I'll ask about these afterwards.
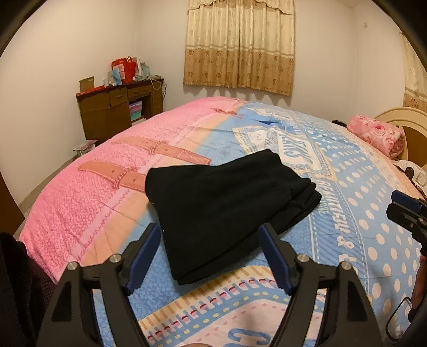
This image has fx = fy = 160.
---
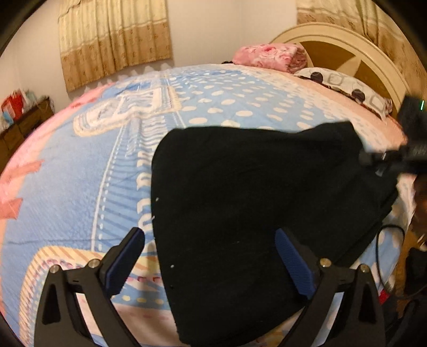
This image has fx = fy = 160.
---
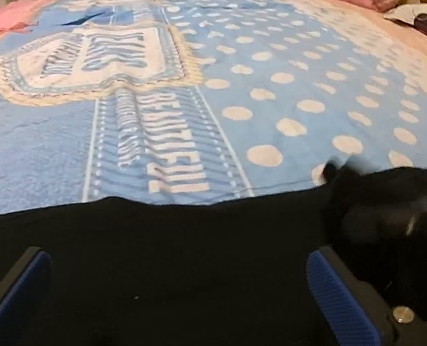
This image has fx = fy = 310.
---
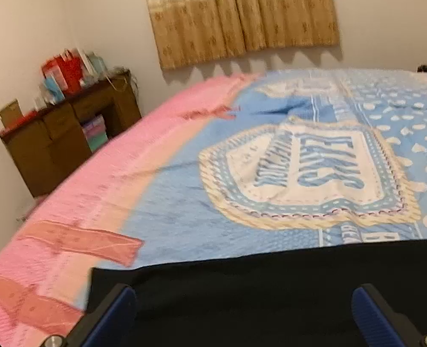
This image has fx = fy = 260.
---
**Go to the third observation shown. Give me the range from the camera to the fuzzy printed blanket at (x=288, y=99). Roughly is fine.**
34 cm

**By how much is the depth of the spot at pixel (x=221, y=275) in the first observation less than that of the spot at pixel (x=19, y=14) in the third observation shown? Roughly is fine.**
56 cm

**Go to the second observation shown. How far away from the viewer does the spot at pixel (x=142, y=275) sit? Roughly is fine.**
10 cm

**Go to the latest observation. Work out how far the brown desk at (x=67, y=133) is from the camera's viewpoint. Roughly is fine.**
157 cm

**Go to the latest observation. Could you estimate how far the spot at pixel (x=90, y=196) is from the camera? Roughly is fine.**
39 cm

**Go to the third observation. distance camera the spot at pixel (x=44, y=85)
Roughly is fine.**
35 cm

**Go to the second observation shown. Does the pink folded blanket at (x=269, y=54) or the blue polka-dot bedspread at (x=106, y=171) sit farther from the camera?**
the pink folded blanket

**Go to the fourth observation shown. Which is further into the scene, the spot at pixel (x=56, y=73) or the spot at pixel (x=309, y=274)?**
the spot at pixel (x=56, y=73)

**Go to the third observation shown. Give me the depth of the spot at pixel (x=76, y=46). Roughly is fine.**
45 cm

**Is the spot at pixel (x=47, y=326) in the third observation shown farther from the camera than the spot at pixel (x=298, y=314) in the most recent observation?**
no

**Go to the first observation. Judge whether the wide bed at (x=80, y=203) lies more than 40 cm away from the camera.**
no

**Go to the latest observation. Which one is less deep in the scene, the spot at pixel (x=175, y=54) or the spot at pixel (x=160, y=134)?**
the spot at pixel (x=160, y=134)

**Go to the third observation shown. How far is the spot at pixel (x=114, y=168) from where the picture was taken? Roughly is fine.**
24 cm

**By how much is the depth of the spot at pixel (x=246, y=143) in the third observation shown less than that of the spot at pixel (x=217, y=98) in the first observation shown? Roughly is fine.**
88 cm

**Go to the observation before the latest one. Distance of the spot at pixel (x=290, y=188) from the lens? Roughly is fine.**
23 cm

